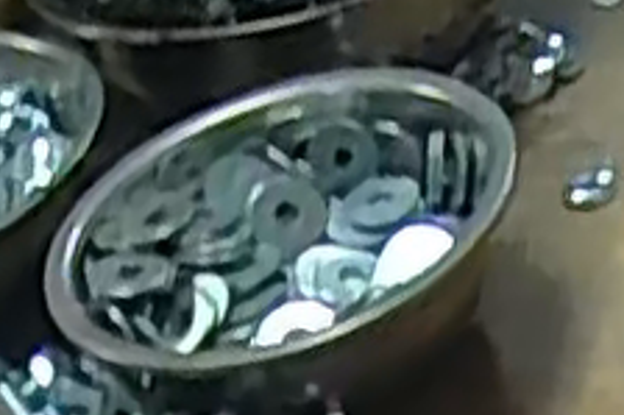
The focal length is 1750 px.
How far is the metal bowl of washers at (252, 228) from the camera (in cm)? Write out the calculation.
Edges: (61, 225), (496, 225)
Physical size ≈ 16.3 cm
Size in pixels = 496 - 61 = 435 px
Depth = focal length × physical size / size in pixels = 1750 × 16.3 / 435 = 65.6 cm
